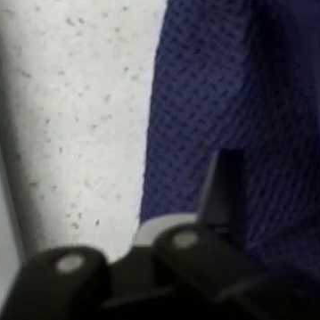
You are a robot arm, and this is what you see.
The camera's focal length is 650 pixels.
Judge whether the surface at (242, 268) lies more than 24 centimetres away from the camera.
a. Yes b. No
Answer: b. No
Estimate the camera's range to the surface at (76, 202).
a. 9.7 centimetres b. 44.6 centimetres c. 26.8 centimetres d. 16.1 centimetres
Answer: c. 26.8 centimetres
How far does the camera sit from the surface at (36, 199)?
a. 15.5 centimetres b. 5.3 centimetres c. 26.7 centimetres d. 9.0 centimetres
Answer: c. 26.7 centimetres
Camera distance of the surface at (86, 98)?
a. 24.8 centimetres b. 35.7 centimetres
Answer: a. 24.8 centimetres
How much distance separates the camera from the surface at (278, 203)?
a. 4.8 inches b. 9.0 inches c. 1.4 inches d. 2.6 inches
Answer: b. 9.0 inches
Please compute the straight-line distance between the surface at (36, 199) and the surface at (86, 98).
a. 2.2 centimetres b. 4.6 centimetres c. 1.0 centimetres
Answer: b. 4.6 centimetres
